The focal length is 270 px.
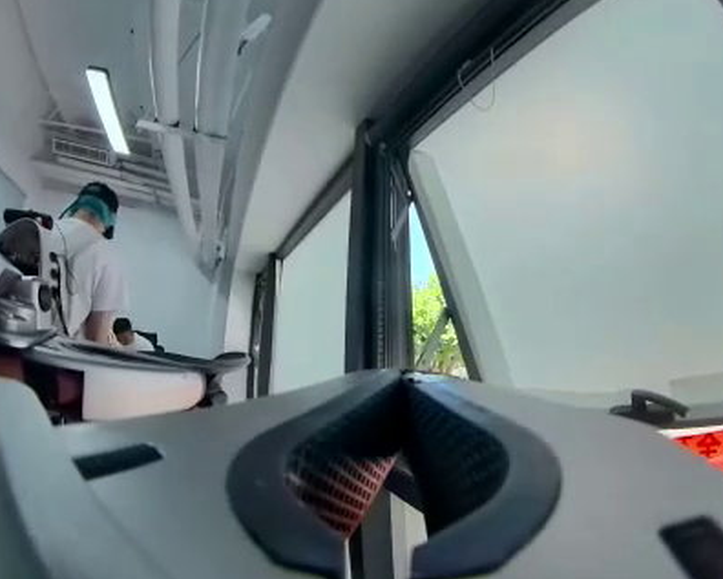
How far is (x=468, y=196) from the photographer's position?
60.4 cm

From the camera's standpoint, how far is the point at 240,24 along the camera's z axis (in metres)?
0.56

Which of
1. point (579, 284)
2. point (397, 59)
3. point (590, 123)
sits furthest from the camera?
point (397, 59)

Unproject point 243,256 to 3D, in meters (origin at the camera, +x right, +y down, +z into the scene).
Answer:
(-1.009, -0.254, 2.305)

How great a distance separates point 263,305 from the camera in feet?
7.47

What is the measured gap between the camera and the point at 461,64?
15.72 inches

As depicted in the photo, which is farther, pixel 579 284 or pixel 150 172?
pixel 150 172

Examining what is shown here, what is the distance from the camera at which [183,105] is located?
1004 millimetres

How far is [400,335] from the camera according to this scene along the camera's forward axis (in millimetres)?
645

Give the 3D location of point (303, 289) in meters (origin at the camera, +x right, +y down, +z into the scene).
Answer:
(-0.330, 0.004, 1.601)

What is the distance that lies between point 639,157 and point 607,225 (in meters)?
0.13

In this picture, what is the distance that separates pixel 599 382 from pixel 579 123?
1.653 feet

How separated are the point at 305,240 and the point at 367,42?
1.21 meters

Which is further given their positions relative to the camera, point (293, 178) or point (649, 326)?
point (293, 178)

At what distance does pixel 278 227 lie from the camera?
164.4 centimetres

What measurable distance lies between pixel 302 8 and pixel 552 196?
2.663 feet

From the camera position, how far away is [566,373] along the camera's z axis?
491 millimetres

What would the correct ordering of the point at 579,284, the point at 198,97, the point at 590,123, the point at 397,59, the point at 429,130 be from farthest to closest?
the point at 198,97
the point at 429,130
the point at 397,59
the point at 579,284
the point at 590,123

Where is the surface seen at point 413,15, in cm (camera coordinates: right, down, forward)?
(9.3, -56.9, 39.6)

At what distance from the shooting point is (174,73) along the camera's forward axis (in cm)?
76.0

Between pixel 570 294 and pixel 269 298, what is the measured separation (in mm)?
2130

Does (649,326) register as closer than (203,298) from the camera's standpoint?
Yes

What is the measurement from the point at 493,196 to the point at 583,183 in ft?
0.66
